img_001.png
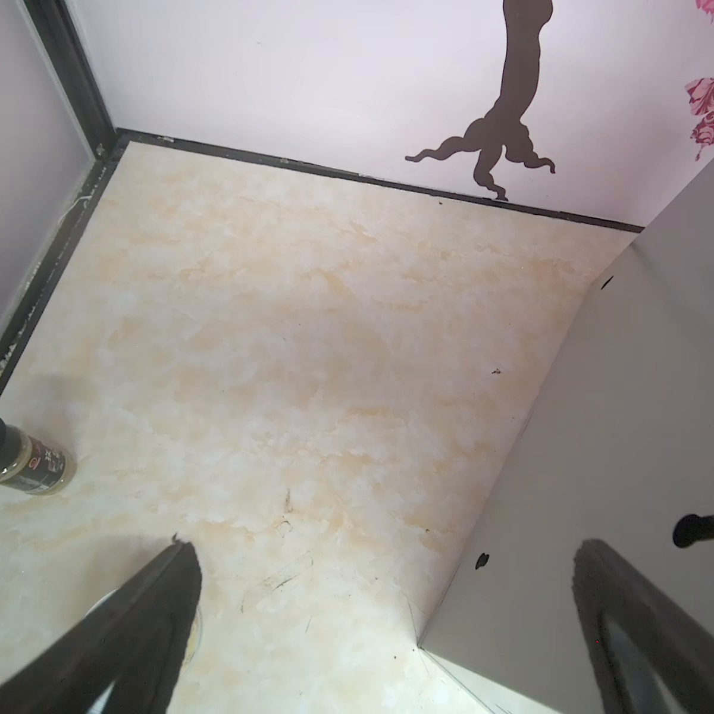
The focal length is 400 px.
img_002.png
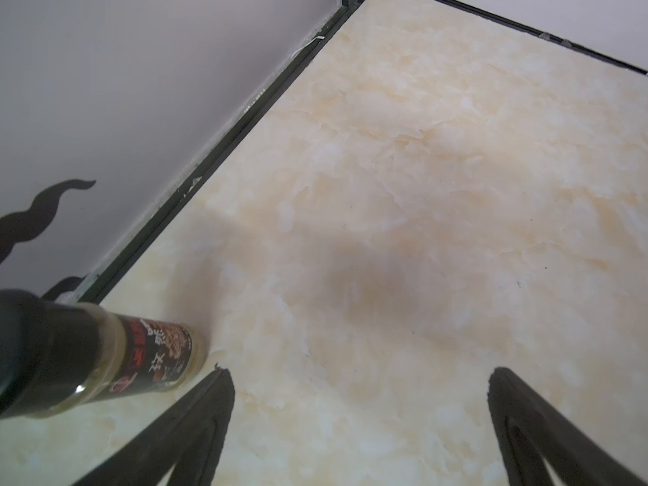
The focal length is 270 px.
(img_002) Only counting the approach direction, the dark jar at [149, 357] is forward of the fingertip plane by 0.035 meters.
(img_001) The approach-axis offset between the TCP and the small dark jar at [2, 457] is 0.162 meters.
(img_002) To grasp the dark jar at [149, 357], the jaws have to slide left.
